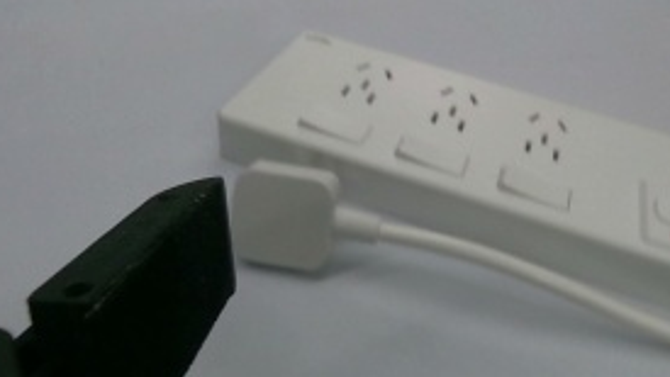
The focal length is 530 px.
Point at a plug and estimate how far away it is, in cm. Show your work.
Position in the image: (283, 212)
Edges: (295, 271), (313, 168)
Apparent span = sqrt((313 - 295)**2 + (271 - 168)**2) = 105 px
Physical span ~ 3.9 cm
Distance from the camera = focal length * physical span / apparent span = 530 * 3.9 / 105 = 19.7 cm
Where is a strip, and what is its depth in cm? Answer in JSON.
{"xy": [464, 137], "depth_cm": 23.5}
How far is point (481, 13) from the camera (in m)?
0.387
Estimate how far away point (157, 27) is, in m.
0.315
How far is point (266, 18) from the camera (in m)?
0.340
